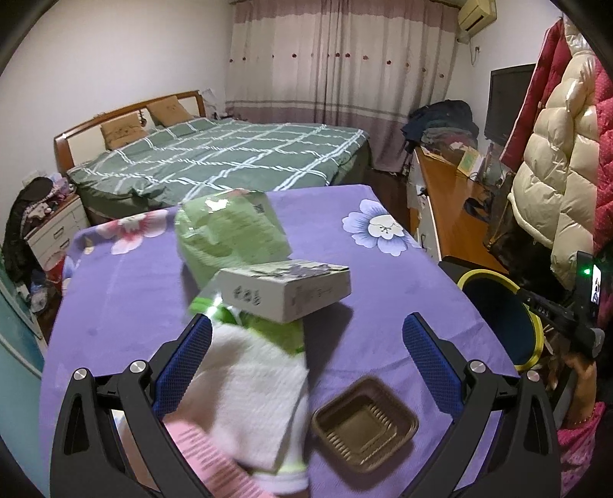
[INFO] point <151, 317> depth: 9 in
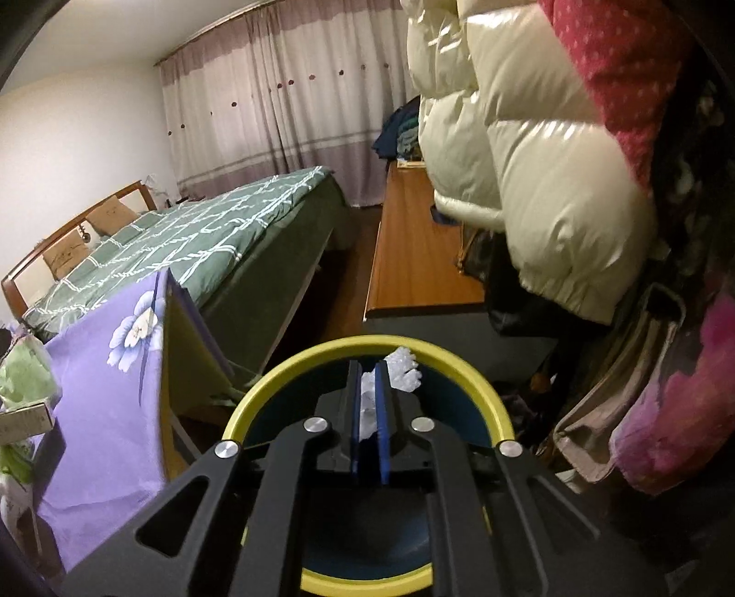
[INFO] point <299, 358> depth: 11 in
